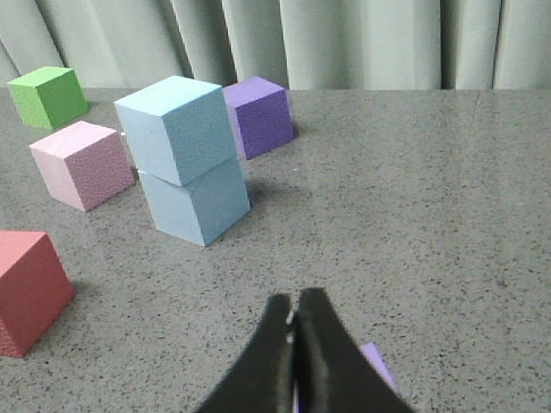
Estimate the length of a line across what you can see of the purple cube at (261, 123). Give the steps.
True size ≈ 8.0 cm
Edges: (251, 78), (268, 150)
Apparent size = √((268 - 251)² + (150 - 78)²) = 74 px
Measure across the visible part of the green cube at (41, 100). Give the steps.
True size ≈ 8.1 cm
Edges: (18, 110), (78, 85)
Apparent size = √((78 - 18)² + (110 - 85)²) = 65 px
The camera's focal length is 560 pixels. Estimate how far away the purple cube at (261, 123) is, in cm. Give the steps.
Depth = focal length · true size / apparent size = 560 · 8.0 / 74 = 60.5 cm
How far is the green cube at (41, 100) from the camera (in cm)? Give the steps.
Depth = focal length · true size / apparent size = 560 · 8.1 / 65 = 69.8 cm
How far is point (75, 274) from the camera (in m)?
0.452
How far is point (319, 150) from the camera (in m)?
0.571
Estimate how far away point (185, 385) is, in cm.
34.1
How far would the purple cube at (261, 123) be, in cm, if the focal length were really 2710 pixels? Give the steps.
Depth = focal length · true size / apparent size = 2710 · 8.0 / 74 = 293.0 cm
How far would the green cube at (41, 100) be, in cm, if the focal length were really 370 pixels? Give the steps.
Depth = focal length · true size / apparent size = 370 · 8.1 / 65 = 46.1 cm
